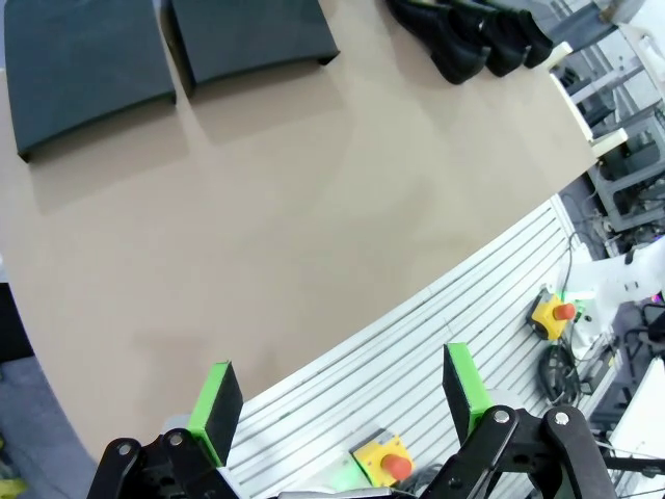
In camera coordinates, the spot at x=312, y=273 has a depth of 0.479 metres.
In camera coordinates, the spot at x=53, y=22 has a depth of 0.315 metres.
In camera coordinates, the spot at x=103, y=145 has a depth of 0.413 metres.
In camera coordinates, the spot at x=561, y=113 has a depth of 0.779 metres.
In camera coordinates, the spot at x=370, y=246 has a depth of 0.515 metres.
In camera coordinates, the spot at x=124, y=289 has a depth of 0.394 metres.
